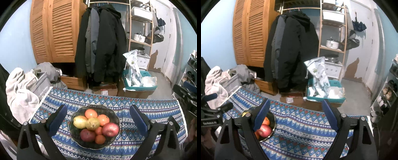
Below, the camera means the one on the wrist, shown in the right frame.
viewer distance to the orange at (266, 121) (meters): 0.331
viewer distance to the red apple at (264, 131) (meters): 0.257
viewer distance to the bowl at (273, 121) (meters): 0.343
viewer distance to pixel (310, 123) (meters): 0.374
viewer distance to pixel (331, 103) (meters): 0.579
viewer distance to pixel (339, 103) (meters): 0.571
